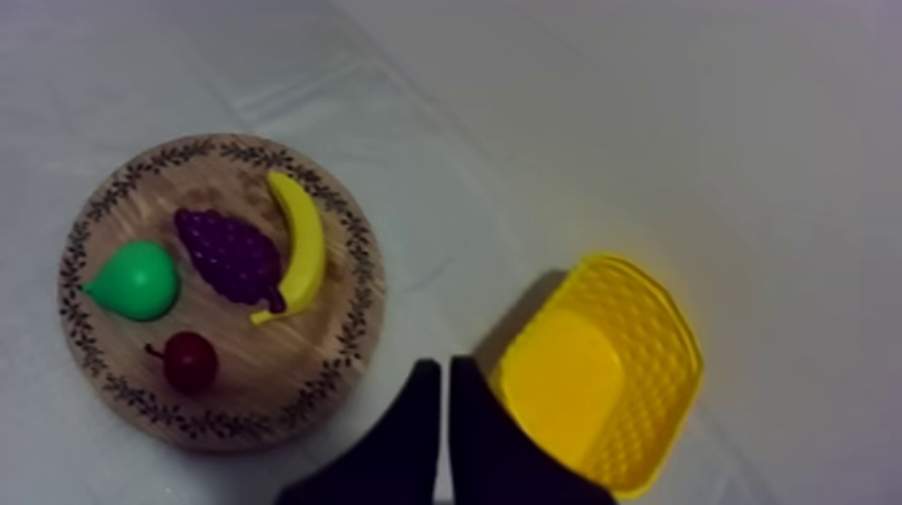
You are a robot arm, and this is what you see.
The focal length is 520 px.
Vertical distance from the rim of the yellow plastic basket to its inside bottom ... 97 mm
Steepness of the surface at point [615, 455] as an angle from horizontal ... 79 deg
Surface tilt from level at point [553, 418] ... 1 deg
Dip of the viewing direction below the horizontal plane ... 56 deg
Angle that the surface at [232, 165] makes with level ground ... 8 deg
